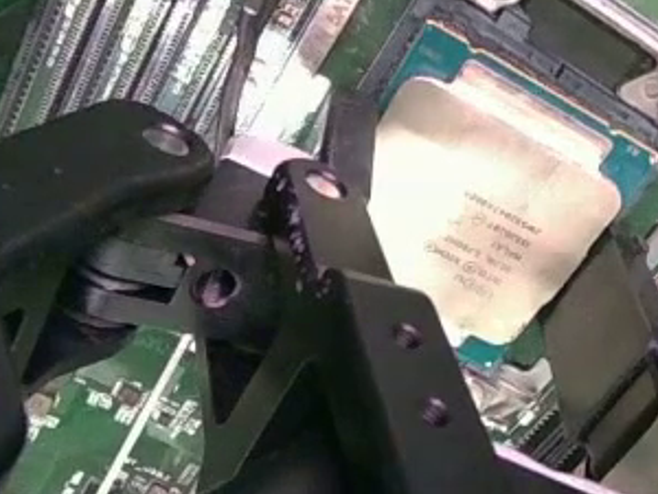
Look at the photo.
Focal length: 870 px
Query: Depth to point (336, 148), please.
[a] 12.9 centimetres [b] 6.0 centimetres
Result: a
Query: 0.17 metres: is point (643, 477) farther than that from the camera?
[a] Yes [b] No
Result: b
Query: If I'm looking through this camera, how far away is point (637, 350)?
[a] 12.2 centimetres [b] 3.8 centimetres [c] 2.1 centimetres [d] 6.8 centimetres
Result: a
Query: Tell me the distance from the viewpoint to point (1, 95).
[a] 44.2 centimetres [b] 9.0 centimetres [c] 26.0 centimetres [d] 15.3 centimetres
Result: d
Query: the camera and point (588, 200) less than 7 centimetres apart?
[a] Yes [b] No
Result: b
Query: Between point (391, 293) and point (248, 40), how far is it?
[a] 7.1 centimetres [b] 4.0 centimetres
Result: a
